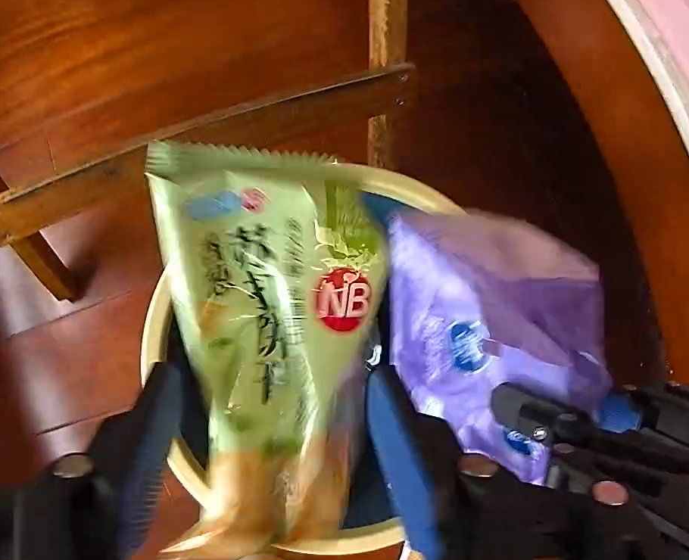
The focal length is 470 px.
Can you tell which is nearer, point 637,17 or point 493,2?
point 637,17

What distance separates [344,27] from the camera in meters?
0.58

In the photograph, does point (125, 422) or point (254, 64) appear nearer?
point (125, 422)

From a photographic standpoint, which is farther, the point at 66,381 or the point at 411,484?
the point at 66,381

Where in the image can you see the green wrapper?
(275,334)

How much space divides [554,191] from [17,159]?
2.386 feet

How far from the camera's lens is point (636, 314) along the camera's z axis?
0.61 metres

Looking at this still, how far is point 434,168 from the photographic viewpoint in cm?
57.1

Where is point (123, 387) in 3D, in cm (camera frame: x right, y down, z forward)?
(-25.3, 12.8, 48.7)

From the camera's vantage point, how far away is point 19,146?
47.1 centimetres

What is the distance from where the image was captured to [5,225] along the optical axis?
0.31 metres

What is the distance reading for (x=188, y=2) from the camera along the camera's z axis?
1.775 feet

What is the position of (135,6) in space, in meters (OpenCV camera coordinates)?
(-0.281, -0.387, 0.522)

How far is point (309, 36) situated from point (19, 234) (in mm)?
449

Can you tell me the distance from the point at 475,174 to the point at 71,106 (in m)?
0.53

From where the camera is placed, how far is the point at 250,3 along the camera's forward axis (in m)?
0.56

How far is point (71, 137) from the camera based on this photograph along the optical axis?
488 millimetres

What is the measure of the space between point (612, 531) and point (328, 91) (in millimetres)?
361
